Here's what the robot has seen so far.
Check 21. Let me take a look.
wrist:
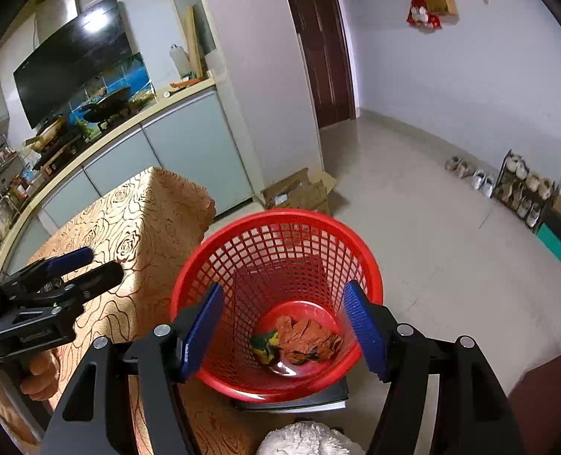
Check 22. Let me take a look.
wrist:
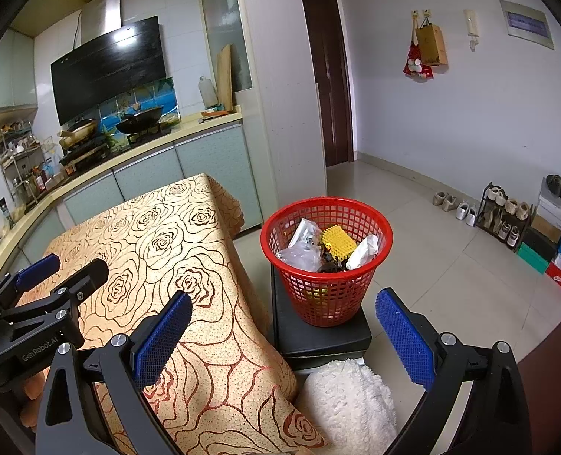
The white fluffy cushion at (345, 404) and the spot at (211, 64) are 188.1 centimetres apart.
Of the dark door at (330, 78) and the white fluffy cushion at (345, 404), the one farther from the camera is the dark door.
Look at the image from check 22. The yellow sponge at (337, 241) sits 40.9 centimetres from the camera.
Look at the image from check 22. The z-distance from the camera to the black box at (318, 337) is 38.4 centimetres.
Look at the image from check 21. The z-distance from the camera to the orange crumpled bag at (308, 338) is 27.8 centimetres.
